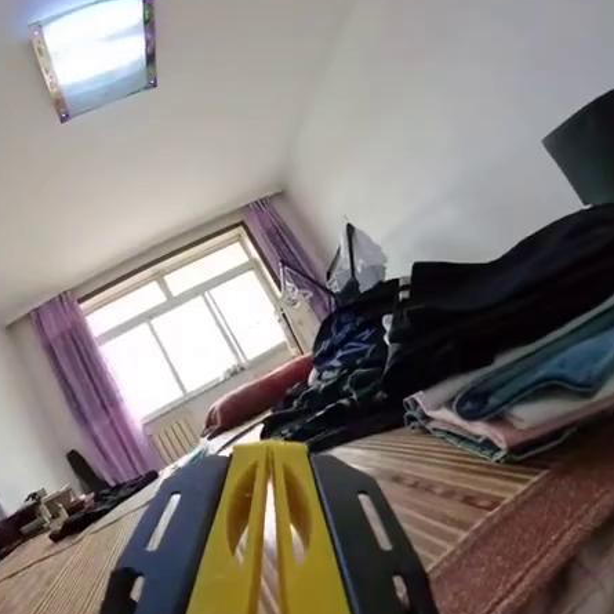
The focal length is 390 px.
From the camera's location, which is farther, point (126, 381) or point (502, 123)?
point (126, 381)

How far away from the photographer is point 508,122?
348.4 cm

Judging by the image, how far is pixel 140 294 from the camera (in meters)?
7.372

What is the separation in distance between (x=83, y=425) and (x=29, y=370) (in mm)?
1508

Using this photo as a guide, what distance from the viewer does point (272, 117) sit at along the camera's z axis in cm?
597.0

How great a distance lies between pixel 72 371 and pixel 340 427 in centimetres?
684.8

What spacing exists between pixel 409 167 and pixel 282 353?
414.8 cm

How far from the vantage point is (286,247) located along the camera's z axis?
8004mm

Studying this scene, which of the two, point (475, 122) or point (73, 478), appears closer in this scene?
point (475, 122)

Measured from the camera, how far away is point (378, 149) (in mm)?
5324

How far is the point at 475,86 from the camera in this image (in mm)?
3604

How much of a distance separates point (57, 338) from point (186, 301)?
260.6 centimetres

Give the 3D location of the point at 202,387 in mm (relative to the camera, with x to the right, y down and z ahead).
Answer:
(-1970, 1466, 7071)

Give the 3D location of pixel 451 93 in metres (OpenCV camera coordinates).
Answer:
(1.568, -2.366, 3.898)

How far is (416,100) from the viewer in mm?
4365

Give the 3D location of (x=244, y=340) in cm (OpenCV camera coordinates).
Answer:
(-121.8, 63.6, 765.4)

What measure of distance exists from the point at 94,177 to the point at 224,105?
78.79 inches

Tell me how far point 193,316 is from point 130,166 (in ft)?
10.834

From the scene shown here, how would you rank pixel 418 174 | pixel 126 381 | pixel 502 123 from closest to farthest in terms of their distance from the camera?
pixel 502 123 → pixel 418 174 → pixel 126 381

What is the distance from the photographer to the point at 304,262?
7862 mm

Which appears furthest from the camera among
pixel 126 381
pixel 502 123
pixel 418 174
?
pixel 126 381

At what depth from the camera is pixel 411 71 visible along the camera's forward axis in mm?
4184
